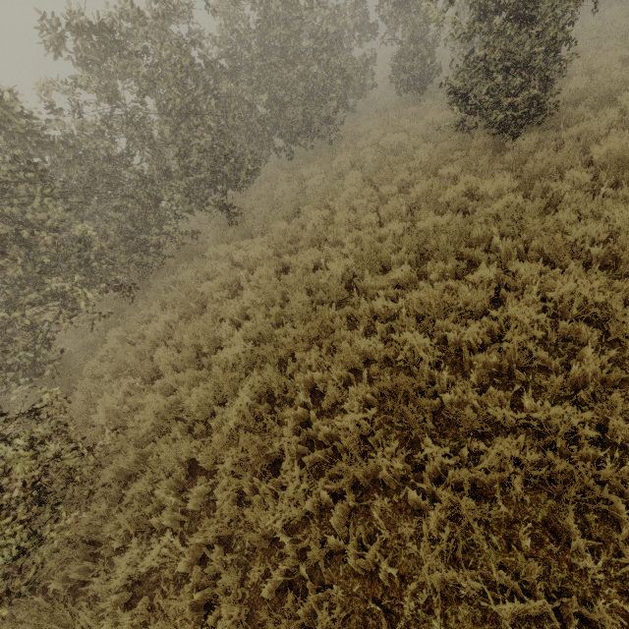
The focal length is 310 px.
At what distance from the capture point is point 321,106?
42.1 feet

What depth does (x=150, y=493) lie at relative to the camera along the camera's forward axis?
4539 mm

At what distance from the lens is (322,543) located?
3.51m

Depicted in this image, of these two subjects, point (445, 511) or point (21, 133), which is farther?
point (21, 133)

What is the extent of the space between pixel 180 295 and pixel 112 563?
17.4 feet

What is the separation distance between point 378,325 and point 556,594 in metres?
3.53

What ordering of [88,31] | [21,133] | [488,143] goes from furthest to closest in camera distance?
[488,143] → [88,31] → [21,133]

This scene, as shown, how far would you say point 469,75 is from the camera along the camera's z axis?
828 cm

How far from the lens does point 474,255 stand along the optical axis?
5.88 metres

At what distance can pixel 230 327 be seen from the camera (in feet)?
21.3

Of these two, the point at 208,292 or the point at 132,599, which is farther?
the point at 208,292

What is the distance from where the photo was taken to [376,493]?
3684 mm

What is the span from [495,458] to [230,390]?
3.87 metres

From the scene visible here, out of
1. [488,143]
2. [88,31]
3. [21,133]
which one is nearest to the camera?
[21,133]

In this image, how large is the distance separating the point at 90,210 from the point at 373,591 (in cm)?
1021

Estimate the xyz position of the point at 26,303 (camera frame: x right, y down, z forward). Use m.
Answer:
(-5.45, -0.21, 5.95)

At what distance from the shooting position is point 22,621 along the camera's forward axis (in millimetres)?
4055

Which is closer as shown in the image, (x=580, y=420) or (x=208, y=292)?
(x=580, y=420)

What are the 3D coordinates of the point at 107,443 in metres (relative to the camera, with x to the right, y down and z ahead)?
(-2.93, 1.83, 4.46)

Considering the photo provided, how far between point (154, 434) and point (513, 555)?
509cm

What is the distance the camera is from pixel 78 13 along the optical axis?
249 inches

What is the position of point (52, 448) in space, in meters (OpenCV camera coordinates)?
(-3.07, 1.57, 3.69)
